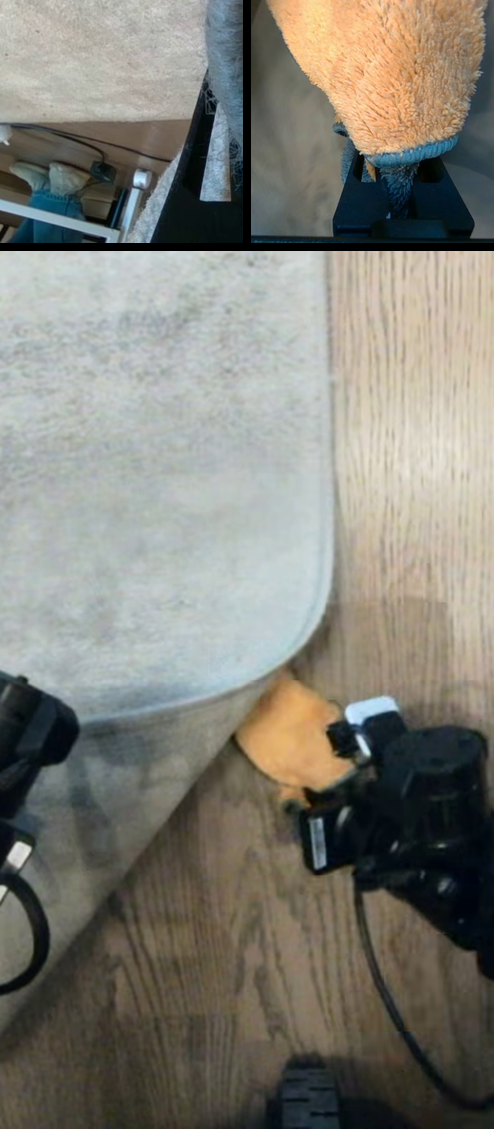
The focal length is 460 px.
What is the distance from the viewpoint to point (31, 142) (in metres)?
1.22

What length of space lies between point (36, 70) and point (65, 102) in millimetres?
116

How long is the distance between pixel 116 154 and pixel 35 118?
0.705ft

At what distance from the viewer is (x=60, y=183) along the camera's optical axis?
146.2 centimetres

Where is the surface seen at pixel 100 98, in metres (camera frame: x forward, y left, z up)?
(0.616, 0.024, 0.031)

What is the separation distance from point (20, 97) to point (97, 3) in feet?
1.33

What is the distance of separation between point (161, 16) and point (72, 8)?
8.1 centimetres

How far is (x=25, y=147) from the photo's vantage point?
136.8 cm

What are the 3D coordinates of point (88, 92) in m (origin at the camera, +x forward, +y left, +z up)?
(0.603, 0.039, 0.038)

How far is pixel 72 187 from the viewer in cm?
146.8

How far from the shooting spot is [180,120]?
62.1cm

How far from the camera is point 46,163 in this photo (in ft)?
5.02

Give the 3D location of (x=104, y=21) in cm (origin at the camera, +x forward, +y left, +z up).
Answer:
(38.4, 1.3, 8.3)

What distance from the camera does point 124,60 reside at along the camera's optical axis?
1.496 ft

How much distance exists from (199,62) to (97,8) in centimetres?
10.5

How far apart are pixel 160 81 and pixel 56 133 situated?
1.742 ft

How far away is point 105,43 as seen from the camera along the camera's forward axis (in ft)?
1.42

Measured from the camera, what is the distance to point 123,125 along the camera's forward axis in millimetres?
742
